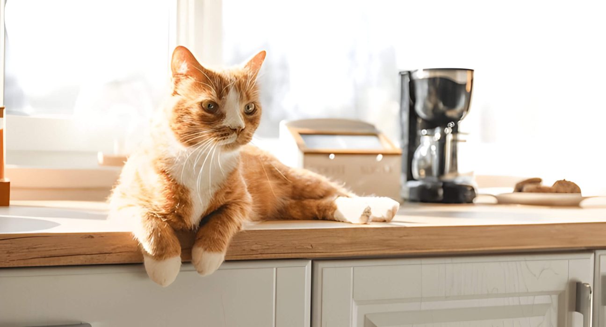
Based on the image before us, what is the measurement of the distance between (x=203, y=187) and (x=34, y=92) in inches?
30.7

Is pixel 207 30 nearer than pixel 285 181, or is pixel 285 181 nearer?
pixel 285 181

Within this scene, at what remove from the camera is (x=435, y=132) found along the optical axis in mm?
1562

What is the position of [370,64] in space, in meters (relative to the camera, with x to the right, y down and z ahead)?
(0.21, -0.31, 1.72)

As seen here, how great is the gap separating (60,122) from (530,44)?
4.73 feet

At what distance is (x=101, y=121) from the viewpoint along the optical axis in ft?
4.87

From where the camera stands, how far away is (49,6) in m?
1.44

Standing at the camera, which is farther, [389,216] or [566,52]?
[566,52]

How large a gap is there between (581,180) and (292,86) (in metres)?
0.86

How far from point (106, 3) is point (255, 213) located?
801 millimetres

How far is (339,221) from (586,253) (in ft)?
1.63

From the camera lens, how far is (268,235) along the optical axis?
36.2 inches

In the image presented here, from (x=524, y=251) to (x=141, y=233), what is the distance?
711 mm

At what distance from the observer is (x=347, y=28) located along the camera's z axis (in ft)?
5.58

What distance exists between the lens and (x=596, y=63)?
1.76 metres

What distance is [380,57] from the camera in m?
1.73

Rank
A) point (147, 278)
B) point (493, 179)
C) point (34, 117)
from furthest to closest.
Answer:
point (493, 179) → point (34, 117) → point (147, 278)

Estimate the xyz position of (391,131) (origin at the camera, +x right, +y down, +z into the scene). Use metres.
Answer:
(0.28, -0.10, 1.76)

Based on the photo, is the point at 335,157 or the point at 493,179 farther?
the point at 493,179

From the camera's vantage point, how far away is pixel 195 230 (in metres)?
0.91

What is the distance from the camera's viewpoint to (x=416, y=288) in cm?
101

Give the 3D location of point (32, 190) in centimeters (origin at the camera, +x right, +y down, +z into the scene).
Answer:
(-68, 7, 141)

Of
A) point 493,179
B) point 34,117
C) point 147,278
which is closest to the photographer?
point 147,278
